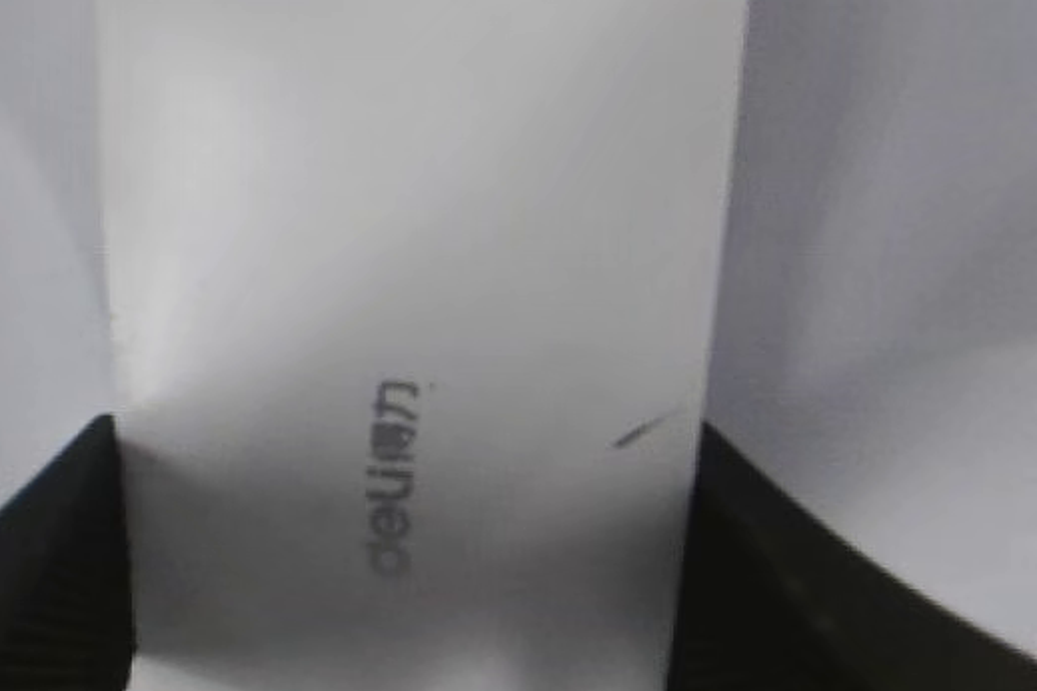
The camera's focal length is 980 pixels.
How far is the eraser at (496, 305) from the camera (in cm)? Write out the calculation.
True size ≈ 5.9 cm
Edge pixels: (112, 305), (714, 305)
Size in the image = 714 - 112 = 602 px
Distance = focal length · true size / size in the image = 980 · 5.9 / 602 = 9.6 cm
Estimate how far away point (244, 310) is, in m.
0.096
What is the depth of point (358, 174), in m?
0.091
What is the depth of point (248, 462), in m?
0.100
